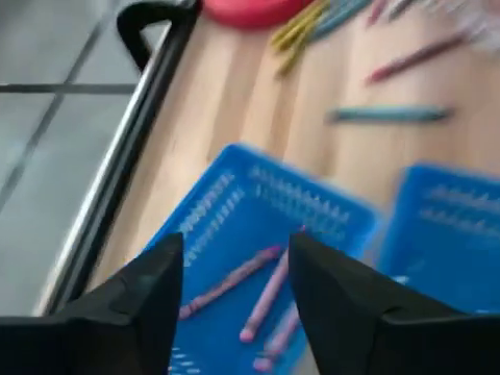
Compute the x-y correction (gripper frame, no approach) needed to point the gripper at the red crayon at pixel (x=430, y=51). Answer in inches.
right 7.4 in and up 2.8 in

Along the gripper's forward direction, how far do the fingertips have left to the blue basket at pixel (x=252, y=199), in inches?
6.3 in

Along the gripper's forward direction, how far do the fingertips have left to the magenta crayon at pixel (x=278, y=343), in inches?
3.0 in

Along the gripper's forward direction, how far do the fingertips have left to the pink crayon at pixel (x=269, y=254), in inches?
4.9 in

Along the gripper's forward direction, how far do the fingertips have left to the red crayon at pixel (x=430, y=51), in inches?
8.9 in

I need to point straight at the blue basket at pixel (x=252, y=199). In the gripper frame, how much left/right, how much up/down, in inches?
right 1.0 in and down 1.8 in

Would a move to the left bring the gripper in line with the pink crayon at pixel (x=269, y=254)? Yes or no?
no

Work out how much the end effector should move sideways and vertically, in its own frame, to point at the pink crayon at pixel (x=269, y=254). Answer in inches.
right 1.4 in and down 3.0 in

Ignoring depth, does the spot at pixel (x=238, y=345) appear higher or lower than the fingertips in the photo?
lower

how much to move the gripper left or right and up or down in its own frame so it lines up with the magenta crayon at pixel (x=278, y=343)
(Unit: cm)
right 3.6 cm and down 11.3 cm

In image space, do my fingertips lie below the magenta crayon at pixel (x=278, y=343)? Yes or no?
no

